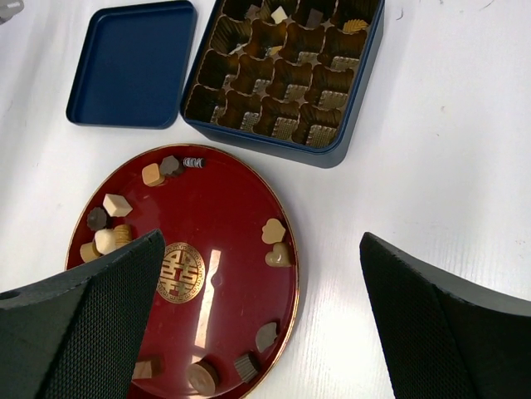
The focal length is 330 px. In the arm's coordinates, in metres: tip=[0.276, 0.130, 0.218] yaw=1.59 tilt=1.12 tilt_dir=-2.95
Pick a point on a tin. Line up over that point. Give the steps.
Tin: pixel (274, 141)
Spot straight below the gripper: (326, 256)
Offset right in the image: about -0.040 m
Offset up in the image: about 0.111 m
Image right, in the arm's axes = (cos(yaw), sin(yaw)) = (cos(1.59), sin(1.59)) = (-0.019, 1.000)
Image up, in the arm's axes = (-sin(yaw), cos(yaw)) = (-1.000, -0.019)
Move = offset right * image right + offset up * image up = -0.040 * (-0.019, 1.000) + 0.111 * (-1.000, -0.019) = (-0.110, -0.042) m
Goal = tip + move = (0.276, 0.130) + (-0.110, -0.042) = (0.166, 0.088) m
Length of the move = sqrt((-0.110)^2 + (-0.042)^2) = 0.118 m
Lined up to begin with (within 0.02 m)? 0.118 >= 0.02, so no
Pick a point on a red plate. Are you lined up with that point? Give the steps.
Red plate: pixel (225, 216)
Spot straight below the gripper: (326, 256)
Offset right in the image: about -0.114 m
Offset up in the image: about 0.046 m
Image right, in the arm's axes = (cos(yaw), sin(yaw)) = (cos(1.59), sin(1.59)) = (-0.019, 1.000)
Image up, in the arm's axes = (-sin(yaw), cos(yaw)) = (-1.000, -0.019)
Move = offset right * image right + offset up * image up = -0.114 * (-0.019, 1.000) + 0.046 * (-1.000, -0.019) = (-0.044, -0.115) m
Goal = tip + move = (0.276, 0.130) + (-0.044, -0.115) = (0.232, 0.015) m
Length of the move = sqrt((-0.044)^2 + (-0.115)^2) = 0.123 m
Lined up (within 0.02 m)? 0.123 >= 0.02, so no
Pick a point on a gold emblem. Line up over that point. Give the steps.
Gold emblem: pixel (181, 273)
Spot straight below the gripper: (326, 256)
Offset right in the image: about -0.170 m
Offset up in the image: about -0.019 m
Image right, in the arm's axes = (cos(yaw), sin(yaw)) = (cos(1.59), sin(1.59)) = (-0.019, 1.000)
Image up, in the arm's axes = (-sin(yaw), cos(yaw)) = (-1.000, -0.019)
Move = offset right * image right + offset up * image up = -0.170 * (-0.019, 1.000) + (-0.019) * (-1.000, -0.019) = (0.022, -0.170) m
Goal = tip + move = (0.276, 0.130) + (0.022, -0.170) = (0.298, -0.040) m
Length of the move = sqrt(0.022^2 + (-0.170)^2) = 0.171 m
Lined up to begin with (within 0.02 m)? 0.171 >= 0.02, so no
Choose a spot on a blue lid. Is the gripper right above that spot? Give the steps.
Blue lid: pixel (133, 62)
Spot straight below the gripper: (326, 256)
Offset right in the image: about -0.269 m
Offset up in the image: about 0.276 m
Image right, in the arm's axes = (cos(yaw), sin(yaw)) = (cos(1.59), sin(1.59)) = (-0.019, 1.000)
Image up, in the arm's axes = (-sin(yaw), cos(yaw)) = (-1.000, -0.019)
Move = offset right * image right + offset up * image up = -0.269 * (-0.019, 1.000) + 0.276 * (-1.000, -0.019) = (-0.271, -0.274) m
Goal = tip + move = (0.276, 0.130) + (-0.271, -0.274) = (0.005, -0.144) m
Length of the move = sqrt((-0.271)^2 + (-0.274)^2) = 0.385 m
Lined up (within 0.02 m)? 0.385 >= 0.02, so no
